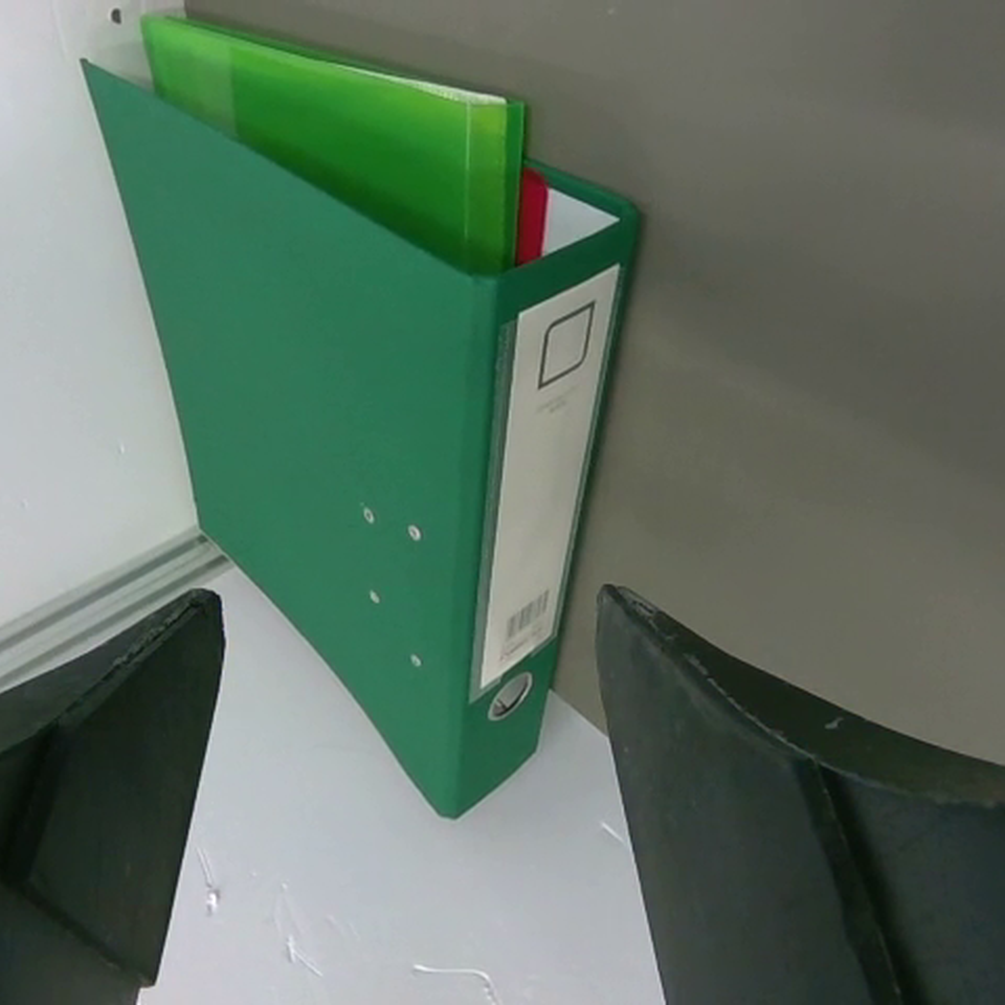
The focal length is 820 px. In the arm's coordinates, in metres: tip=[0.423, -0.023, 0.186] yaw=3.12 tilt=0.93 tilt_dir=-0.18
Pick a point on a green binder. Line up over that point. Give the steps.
Green binder: pixel (386, 407)
Spot straight below the gripper: (889, 328)
Gap right in the picture ~ -0.119 m
Gap up in the picture ~ -0.058 m
Picture right, in the arm's axes = (cos(yaw), sin(yaw)) = (cos(3.12), sin(3.12)) = (-1.000, 0.022)
Picture up, in the arm's axes = (-sin(yaw), cos(yaw)) = (-0.022, -1.000)
Move = gap right * picture right + gap up * picture up = -0.119 * (-1.000, 0.022) + (-0.058) * (-0.022, -1.000) = (0.120, 0.055) m
New position = tip + move = (0.423, -0.023) + (0.120, 0.055) = (0.543, 0.032) m
Distance to move = sqrt(0.120**2 + 0.055**2) = 0.132 m
Lined up before the move (within 0.02 m)? 0.132 >= 0.02, so no
